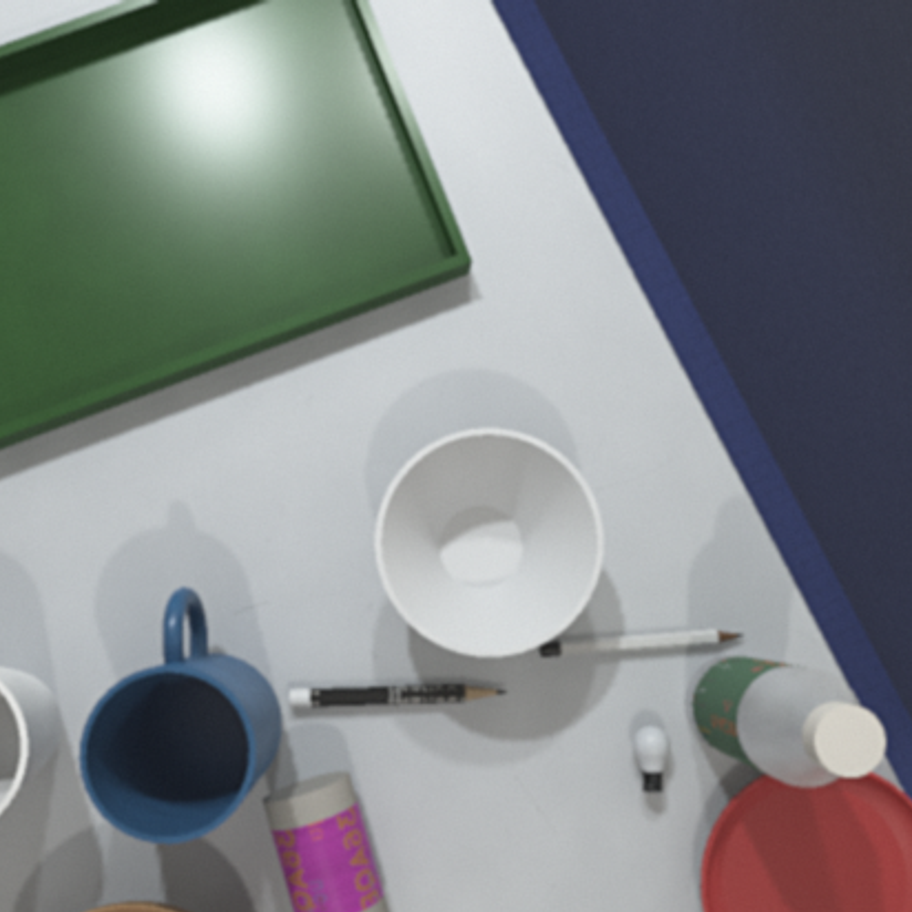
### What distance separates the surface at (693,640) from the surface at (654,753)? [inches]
3 inches

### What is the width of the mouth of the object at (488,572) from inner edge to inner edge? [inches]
4 inches

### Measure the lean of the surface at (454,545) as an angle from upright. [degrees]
90 deg

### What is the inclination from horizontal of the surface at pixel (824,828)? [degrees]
0 deg

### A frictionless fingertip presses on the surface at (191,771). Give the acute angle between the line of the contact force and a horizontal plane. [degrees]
90 deg

